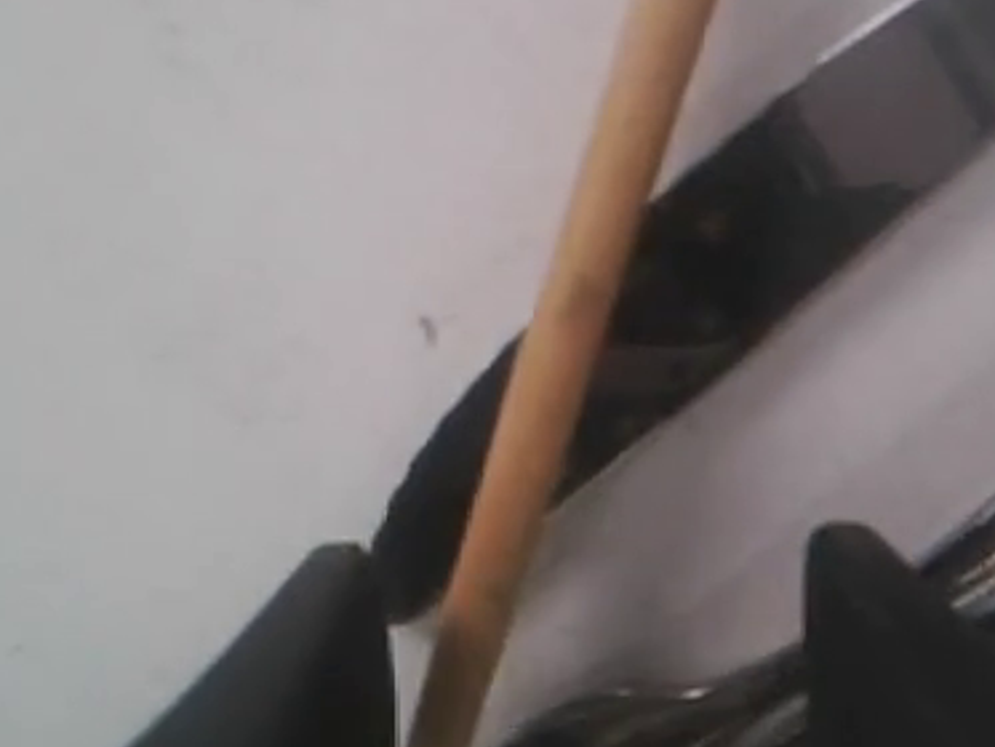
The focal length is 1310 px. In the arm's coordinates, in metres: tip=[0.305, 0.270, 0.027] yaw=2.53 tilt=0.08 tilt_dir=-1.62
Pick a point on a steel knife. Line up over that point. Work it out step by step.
Steel knife: at (870, 142)
Going straight down, the gripper lands at: (572, 616)
Error right in the picture ≈ 0.027 m
Error up in the picture ≈ 0.049 m
Picture right, in the arm's axes = (cos(yaw), sin(yaw)) = (cos(2.53), sin(2.53)) = (-0.819, 0.574)
Picture up, in the arm's axes = (-sin(yaw), cos(yaw)) = (-0.574, -0.819)
Move = error right × picture right + error up × picture up = 0.027 × (-0.819, 0.574) + 0.049 × (-0.574, -0.819) = (-0.050, -0.025) m
Goal = tip + move = (0.305, 0.270) + (-0.050, -0.025) = (0.255, 0.245) m
Distance to move = √((-0.050)² + (-0.025)²) = 0.056 m
Lined up before the move (within 0.02 m)? 0.056 ≥ 0.02, so no
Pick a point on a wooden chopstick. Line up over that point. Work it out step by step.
Wooden chopstick: at (604, 222)
Going straight down, the gripper lands at: (572, 616)
Error right in the picture ≈ 0.002 m
Error up in the picture ≈ 0.043 m
Picture right, in the arm's axes = (cos(yaw), sin(yaw)) = (cos(2.53), sin(2.53)) = (-0.819, 0.574)
Picture up, in the arm's axes = (-sin(yaw), cos(yaw)) = (-0.574, -0.819)
Move = error right × picture right + error up × picture up = 0.002 × (-0.819, 0.574) + 0.043 × (-0.574, -0.819) = (-0.026, -0.034) m
Goal = tip + move = (0.305, 0.270) + (-0.026, -0.034) = (0.279, 0.236) m
Distance to move = √((-0.026)² + (-0.034)²) = 0.043 m
Lined up before the move (within 0.02 m)? 0.043 ≥ 0.02, so no
